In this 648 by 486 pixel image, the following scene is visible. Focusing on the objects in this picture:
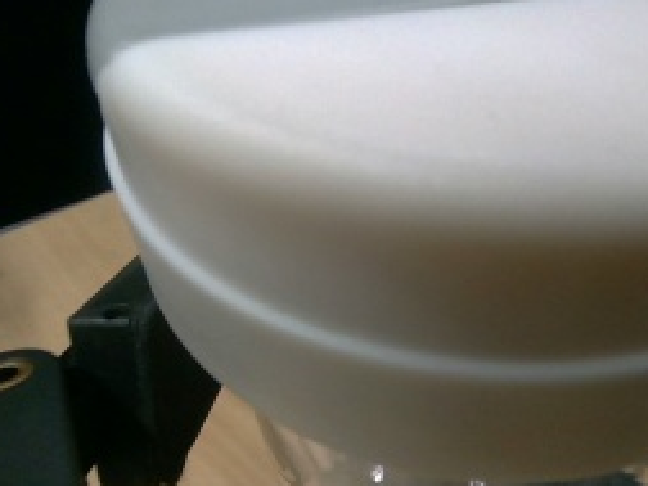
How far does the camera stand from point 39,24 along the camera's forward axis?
1.969 feet

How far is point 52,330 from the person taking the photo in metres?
0.363

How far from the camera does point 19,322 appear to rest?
371mm

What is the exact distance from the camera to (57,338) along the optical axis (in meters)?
0.357

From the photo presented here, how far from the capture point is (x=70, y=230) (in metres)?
0.449

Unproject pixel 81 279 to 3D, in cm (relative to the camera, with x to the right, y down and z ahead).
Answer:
(-16.3, 2.4, 40.0)

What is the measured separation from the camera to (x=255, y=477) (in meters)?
0.273

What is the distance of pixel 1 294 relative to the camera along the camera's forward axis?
39.2 cm

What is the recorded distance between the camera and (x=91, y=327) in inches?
2.79

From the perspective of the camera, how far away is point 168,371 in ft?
0.249
